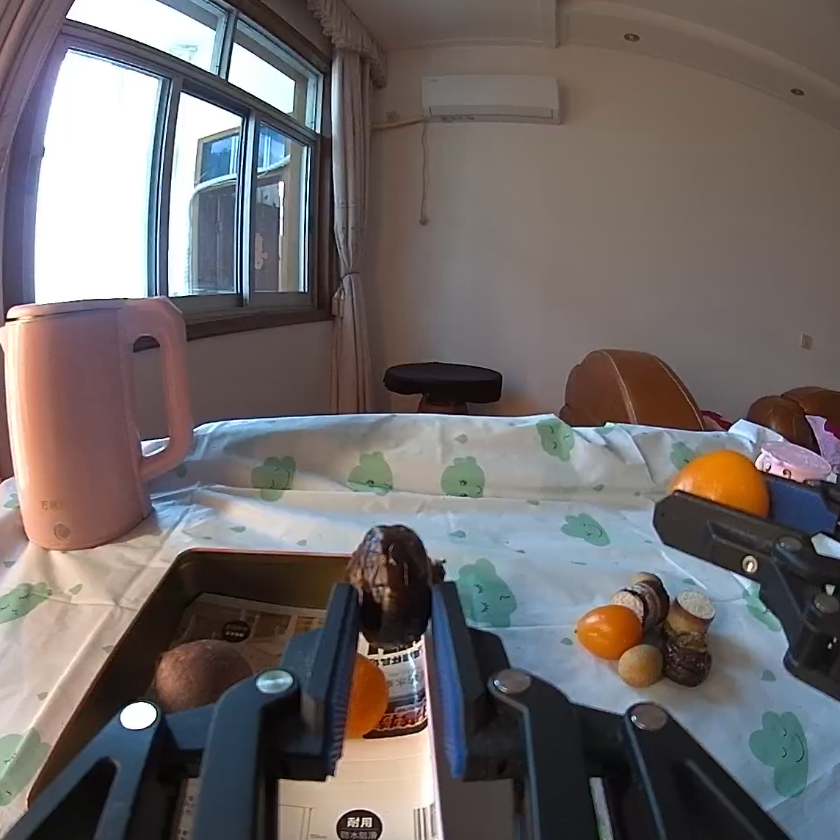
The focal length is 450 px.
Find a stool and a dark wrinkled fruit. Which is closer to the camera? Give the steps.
Stool: pixel (443, 386), depth: about 207.4 cm
Dark wrinkled fruit: pixel (393, 584), depth: about 11.6 cm
Compare the depths: 11.6 < 207.4
Answer: dark wrinkled fruit
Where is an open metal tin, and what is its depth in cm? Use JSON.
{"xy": [136, 640], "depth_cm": 19.3}
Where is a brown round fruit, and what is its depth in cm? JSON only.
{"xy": [203, 672], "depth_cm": 17.2}
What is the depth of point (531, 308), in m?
2.33
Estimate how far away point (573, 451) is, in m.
0.47
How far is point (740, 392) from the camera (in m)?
2.09
